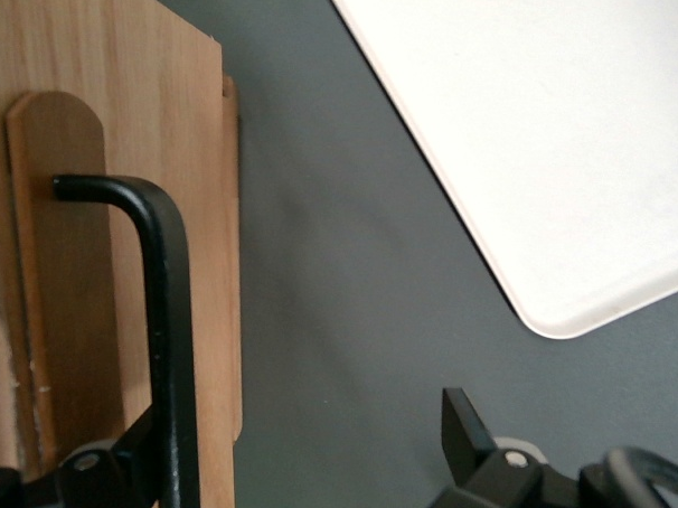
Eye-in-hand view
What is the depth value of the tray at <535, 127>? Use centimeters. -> 34.1 centimeters
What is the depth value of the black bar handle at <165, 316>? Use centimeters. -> 11.2 centimeters
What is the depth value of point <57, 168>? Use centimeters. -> 11.9 centimeters
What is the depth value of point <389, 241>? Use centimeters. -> 38.2 centimeters
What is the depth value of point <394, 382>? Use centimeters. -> 40.6 centimeters
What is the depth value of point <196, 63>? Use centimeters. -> 20.6 centimeters
